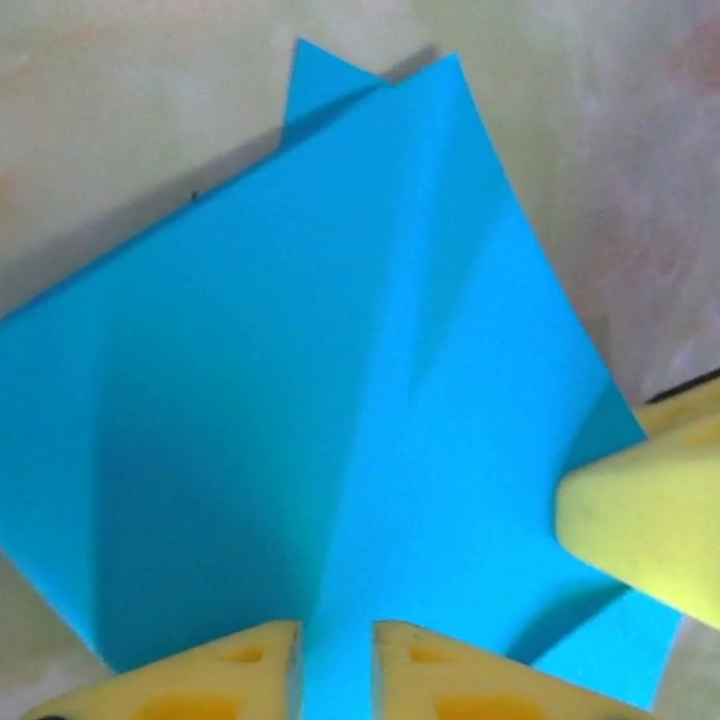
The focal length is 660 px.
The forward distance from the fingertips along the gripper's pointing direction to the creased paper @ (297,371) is 15 mm.
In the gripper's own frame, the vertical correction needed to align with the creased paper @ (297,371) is 31 mm up.
